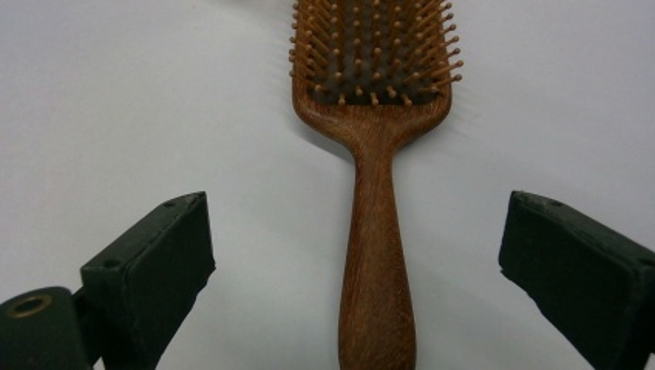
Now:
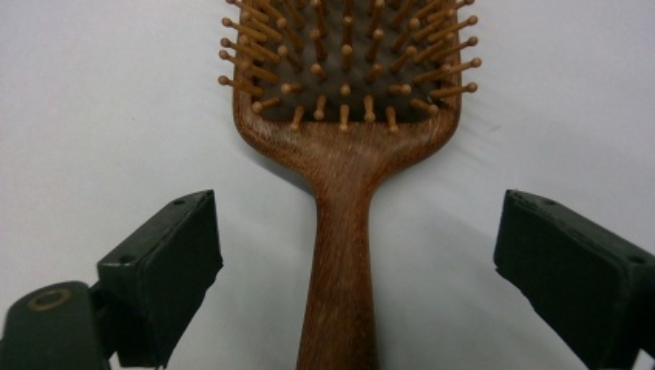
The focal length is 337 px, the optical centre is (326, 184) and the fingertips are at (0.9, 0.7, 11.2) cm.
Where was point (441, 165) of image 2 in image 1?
[440, 140]
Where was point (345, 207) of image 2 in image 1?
[375, 158]
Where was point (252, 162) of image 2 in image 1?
[302, 139]
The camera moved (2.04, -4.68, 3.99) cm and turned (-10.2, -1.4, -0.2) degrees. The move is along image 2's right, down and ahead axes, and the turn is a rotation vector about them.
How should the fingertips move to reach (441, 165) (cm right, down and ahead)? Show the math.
Match in image 1: (440, 140)
Lens distortion: small
Corrected for the turn = (440, 140) rotated by (10.2, 1.4, 0.2) degrees = (454, 77)
Disparity in y = 77 - 165 = -88 px
Pixels from centre = 77 - 184 = -107 px
Depth = (focal length · move down - pixels from centre · move ahead) / disparity = (337 · (-4.68) - (-107) · 3.99) / (-88) = (-1577.16 - (-426.93)) / (-88) = -1150.23 / (-88) = 13.1 cm
Right of the camera = (x - centre x) · depth / focal length = (441 - 326) · 13.1 / 337 = 4.5 cm
Down from the camera = (y - centre y) · depth / focal length = (165 - 184) · 13.1 / 337 = -0.7 cm
Offset = (right, down, depth) - fingertips = (4.5, -0.7, 13.1) - (0.9, 0.7, 11.2) = (3.6, -1.4, 1.9) cm
Between the fingers? no
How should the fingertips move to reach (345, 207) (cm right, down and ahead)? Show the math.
Match in image 1: (375, 158)
Lens distortion: small
Corrected for the turn = (375, 158) rotated by (10.2, 1.4, 0.2) degrees = (385, 96)
Disparity in y = 96 - 207 = -111 px
Pixels from centre = 96 - 184 = -88 px
Depth = (focal length · move down - pixels from centre · move ahead) / disparity = (337 · (-4.68) - (-88) · 3.99) / (-111) = (-1577.16 - (-351.12)) / (-111) = -1226.04 / (-111) = 11.0 cm
Right of the camera = (x - centre x) · depth / focal length = (345 - 326) · 11.0 / 337 = 0.6 cm
Down from the camera = (y - centre y) · depth / focal length = (207 - 184) · 11.0 / 337 = 0.8 cm
Offset = (right, down, depth) - fingertips = (0.6, 0.8, 11.0) - (0.9, 0.7, 11.2) = (-0.3, 0.1, -0.2) cm
Between the fingers? yes
